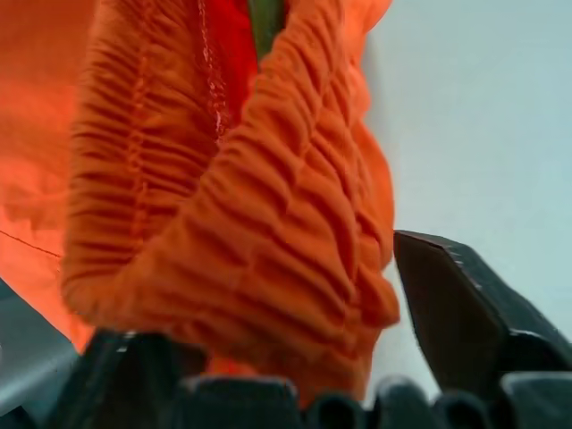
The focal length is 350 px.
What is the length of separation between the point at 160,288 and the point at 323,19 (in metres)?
0.060

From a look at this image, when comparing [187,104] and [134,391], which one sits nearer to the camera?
[134,391]

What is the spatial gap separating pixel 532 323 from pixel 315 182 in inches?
1.76

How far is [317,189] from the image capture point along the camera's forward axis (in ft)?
0.213

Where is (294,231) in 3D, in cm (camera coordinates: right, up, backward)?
(0.2, -0.3, -6.4)

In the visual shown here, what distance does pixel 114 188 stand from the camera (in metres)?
0.070

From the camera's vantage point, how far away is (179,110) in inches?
3.26

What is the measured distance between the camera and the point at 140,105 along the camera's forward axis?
0.078m

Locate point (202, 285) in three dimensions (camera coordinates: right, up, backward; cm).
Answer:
(-1.4, -1.3, -6.5)

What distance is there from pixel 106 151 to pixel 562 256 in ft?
1.048

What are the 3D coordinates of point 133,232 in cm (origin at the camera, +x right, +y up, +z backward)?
(-3.0, -0.4, -7.0)

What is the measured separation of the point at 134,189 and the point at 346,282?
46 millimetres

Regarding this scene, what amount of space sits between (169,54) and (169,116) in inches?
0.70

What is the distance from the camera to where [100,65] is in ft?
0.254

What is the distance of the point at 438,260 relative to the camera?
74mm

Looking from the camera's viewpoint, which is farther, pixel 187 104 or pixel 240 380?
pixel 187 104

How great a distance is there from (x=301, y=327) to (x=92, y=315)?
40mm

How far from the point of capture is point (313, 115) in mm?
66

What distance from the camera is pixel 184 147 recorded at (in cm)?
8.0

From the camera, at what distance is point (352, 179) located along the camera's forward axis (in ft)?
0.232
